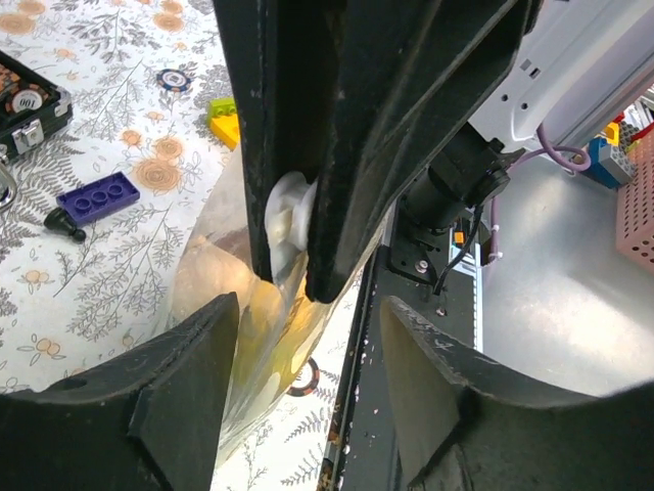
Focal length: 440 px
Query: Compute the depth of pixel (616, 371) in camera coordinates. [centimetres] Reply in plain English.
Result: Pixel (616, 371) has a depth from the camera of 51.6 centimetres.
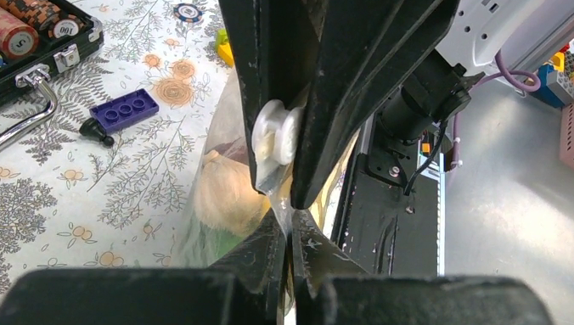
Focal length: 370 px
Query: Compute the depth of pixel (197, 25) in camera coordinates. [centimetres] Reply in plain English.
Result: Pixel (197, 25) has a depth from the camera of 52.7 centimetres.
